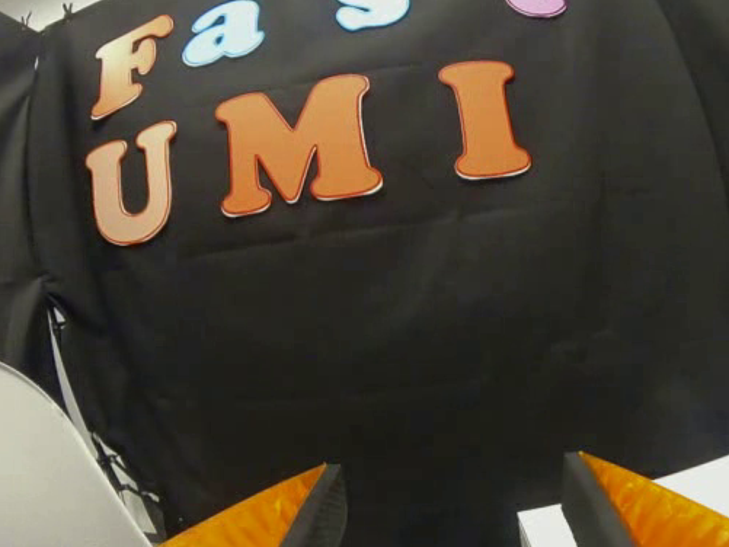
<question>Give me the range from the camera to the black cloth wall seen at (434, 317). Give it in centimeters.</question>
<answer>94.3 centimeters</answer>
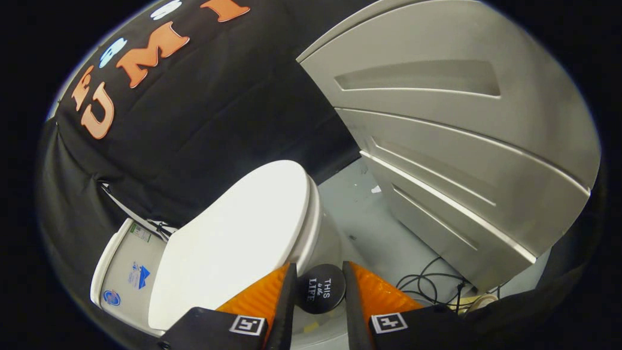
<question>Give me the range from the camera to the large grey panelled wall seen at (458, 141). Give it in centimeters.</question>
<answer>13.4 centimeters</answer>
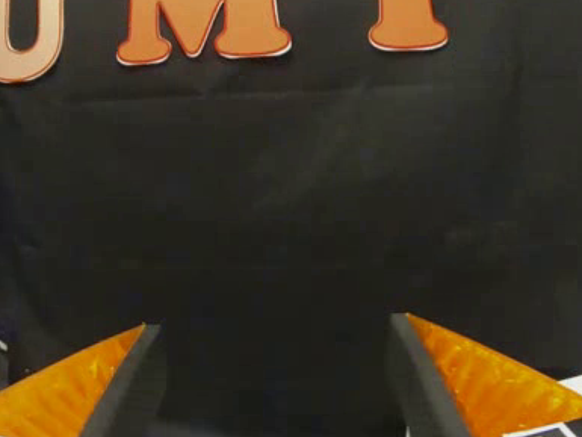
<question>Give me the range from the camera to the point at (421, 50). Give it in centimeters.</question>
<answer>84.5 centimeters</answer>
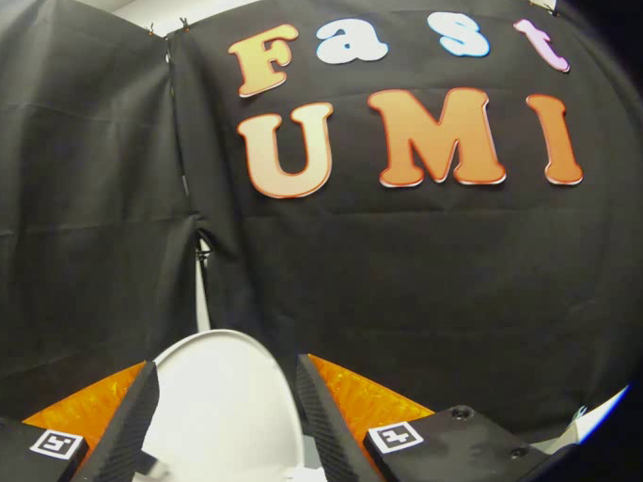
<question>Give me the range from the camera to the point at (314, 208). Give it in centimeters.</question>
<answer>93.7 centimeters</answer>
